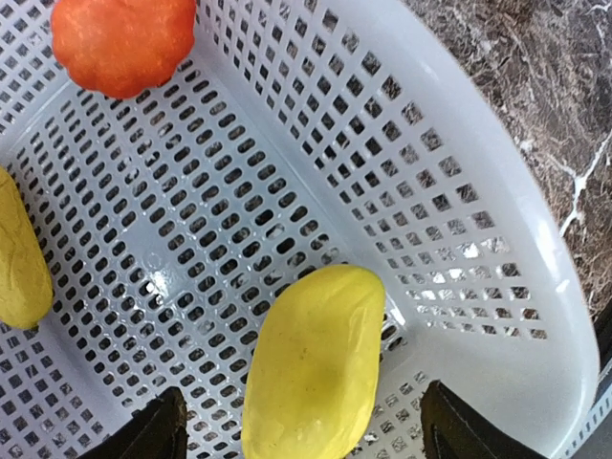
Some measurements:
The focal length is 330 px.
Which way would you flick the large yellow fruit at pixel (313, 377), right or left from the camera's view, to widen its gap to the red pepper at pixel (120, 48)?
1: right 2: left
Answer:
1
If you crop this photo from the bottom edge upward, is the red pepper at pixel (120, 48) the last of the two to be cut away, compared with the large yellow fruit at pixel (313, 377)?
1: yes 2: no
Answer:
1
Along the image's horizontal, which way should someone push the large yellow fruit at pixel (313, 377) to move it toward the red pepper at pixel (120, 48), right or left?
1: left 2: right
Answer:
1
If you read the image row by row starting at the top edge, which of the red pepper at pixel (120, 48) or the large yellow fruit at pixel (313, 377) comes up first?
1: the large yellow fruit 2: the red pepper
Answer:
2
